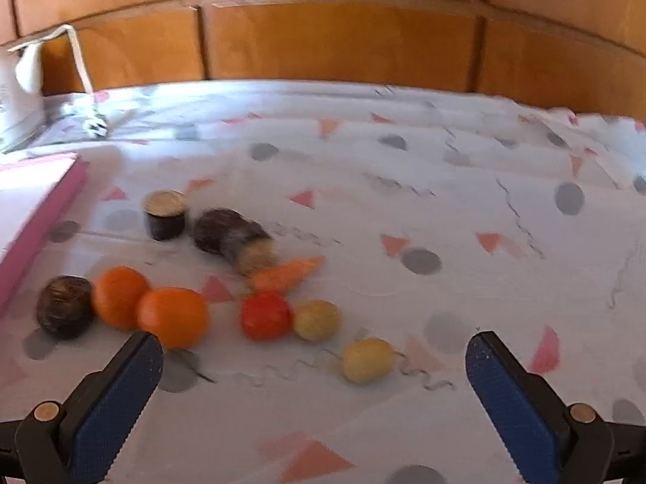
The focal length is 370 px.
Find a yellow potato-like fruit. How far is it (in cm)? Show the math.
Location: (366, 361)
Edges: (341, 370), (394, 350)
Size in pixels = sqrt((394 - 341)^2 + (370 - 350)^2) = 57 px
Physical size: about 3.0 cm
Distance = focal length * physical size / size in pixels = 370 * 3.0 / 57 = 19.5 cm
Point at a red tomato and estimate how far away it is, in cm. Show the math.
Location: (266, 312)
Edges: (240, 316), (292, 316)
Size in pixels = 292 - 240 = 52 px
Physical size: about 3.0 cm
Distance = focal length * physical size / size in pixels = 370 * 3.0 / 52 = 21.3 cm
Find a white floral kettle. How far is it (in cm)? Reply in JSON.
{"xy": [12, 112], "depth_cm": 39.5}
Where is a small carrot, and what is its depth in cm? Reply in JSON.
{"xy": [283, 277], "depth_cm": 23.4}
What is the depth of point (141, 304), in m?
0.188
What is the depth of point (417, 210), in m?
0.311
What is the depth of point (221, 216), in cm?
27.0
